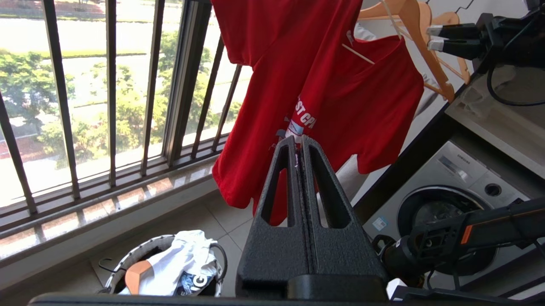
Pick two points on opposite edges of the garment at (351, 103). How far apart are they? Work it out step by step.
Actual size ~ 39.9 cm
Edge pixels: (242, 104), (417, 103)
Size in pixels = sqrt((417 - 242)**2 + (104 - 103)**2) = 175 px
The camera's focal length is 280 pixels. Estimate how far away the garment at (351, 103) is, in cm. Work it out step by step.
Distance from the camera = focal length * actual size / size in pixels = 280 * 39.9 / 175 = 63.8 cm
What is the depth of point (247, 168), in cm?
75.6
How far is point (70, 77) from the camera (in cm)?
74.4
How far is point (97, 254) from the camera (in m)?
1.144
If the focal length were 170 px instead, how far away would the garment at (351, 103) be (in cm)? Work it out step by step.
Distance from the camera = focal length * actual size / size in pixels = 170 * 39.9 / 175 = 38.8 cm
